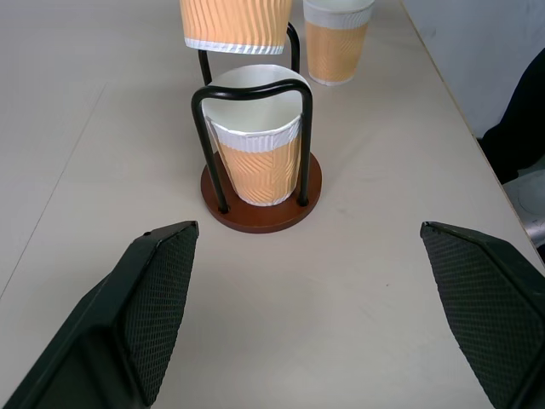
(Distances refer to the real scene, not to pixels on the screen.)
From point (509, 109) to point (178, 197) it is 36.3 inches.
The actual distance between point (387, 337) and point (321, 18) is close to 11.2 inches.
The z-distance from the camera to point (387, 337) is 8.4 inches.
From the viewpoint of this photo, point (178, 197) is 11.3 inches away.
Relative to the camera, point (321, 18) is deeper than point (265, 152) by 4.1 inches.
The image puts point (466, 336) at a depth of 3.2 inches.
